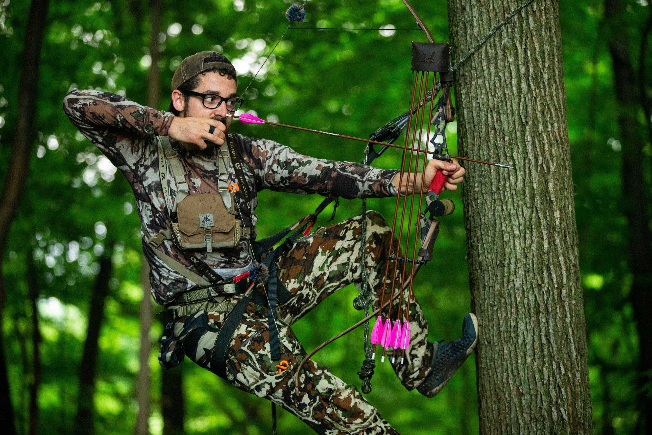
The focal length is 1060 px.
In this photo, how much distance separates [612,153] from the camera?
37.5 feet

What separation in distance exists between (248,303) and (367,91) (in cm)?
855

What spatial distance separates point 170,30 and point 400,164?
3.81 metres

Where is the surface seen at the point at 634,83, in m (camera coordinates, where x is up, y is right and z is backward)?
(1.42, 3.28, -11.23)

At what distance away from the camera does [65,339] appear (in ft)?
65.0

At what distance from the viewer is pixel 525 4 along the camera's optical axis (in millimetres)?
4973

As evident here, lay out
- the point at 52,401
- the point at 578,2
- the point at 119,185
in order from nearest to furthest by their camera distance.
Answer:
the point at 578,2
the point at 119,185
the point at 52,401

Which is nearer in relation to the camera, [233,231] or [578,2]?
[233,231]

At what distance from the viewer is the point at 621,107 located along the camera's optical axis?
9883mm

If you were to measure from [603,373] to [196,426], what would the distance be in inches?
618

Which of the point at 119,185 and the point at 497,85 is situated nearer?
the point at 497,85

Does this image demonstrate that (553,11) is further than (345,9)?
No

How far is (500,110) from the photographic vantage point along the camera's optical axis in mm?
4988

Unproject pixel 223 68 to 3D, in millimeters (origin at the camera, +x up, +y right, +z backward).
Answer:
(750, -517, -5320)

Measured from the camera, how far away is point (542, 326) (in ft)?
15.9

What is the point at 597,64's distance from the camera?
14.0 m

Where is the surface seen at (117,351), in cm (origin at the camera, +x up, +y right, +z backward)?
(-333, -517, -2620)

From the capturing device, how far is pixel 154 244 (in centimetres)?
506

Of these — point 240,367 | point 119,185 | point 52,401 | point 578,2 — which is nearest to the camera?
point 240,367

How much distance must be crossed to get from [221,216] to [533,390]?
1.67 metres

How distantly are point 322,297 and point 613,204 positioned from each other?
18.1 ft

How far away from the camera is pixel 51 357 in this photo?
18766 millimetres

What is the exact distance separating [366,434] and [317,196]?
32.5 feet
